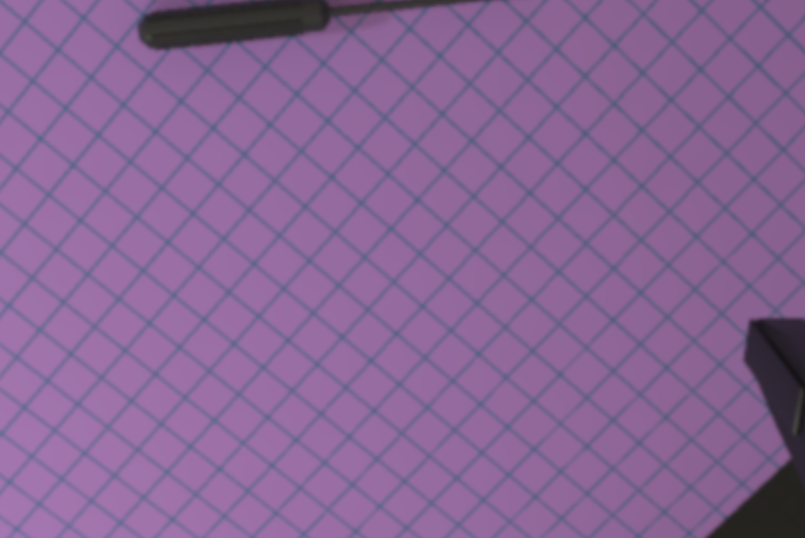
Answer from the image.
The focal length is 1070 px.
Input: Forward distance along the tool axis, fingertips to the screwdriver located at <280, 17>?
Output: approx. 24.6 cm
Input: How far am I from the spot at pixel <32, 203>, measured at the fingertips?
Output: approx. 28.8 cm
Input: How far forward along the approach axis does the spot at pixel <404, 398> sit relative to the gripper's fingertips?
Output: approx. 24.2 cm
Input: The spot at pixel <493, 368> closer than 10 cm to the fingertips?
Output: no
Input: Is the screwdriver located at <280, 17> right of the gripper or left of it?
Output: left
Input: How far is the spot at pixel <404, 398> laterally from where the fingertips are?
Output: right by 1.6 cm
